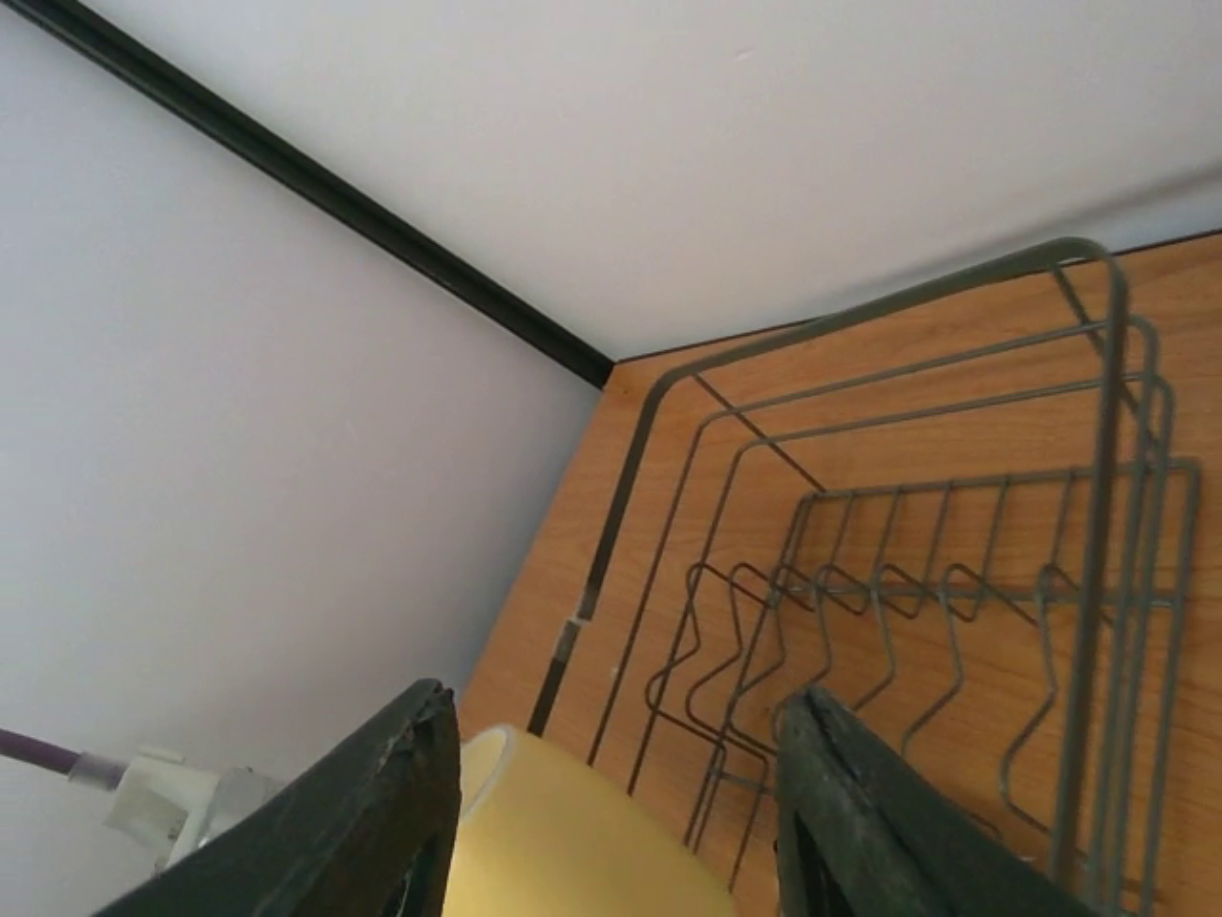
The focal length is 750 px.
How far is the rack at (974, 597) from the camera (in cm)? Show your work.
Physical span ≈ 25.8 cm
Opposite edges: (604, 532), (1187, 590)
Span in pixels = sqrt((1187 - 604)^2 + (590 - 532)^2) = 586 px
Distance = focal length * physical span / span in pixels = 750 * 25.8 / 586 = 33.0 cm
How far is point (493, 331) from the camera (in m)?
0.809
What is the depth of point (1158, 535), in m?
0.293
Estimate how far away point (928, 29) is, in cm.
32.0
